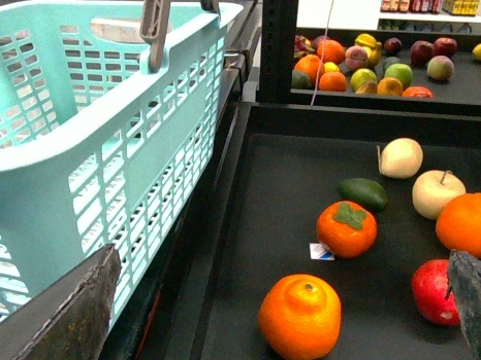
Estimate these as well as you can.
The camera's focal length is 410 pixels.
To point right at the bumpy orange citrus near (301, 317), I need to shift 5.0 cm right and 28.3 cm down.
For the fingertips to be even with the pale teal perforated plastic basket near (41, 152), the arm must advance 8.6 cm.
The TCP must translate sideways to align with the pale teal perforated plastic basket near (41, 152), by 10.0 cm left.
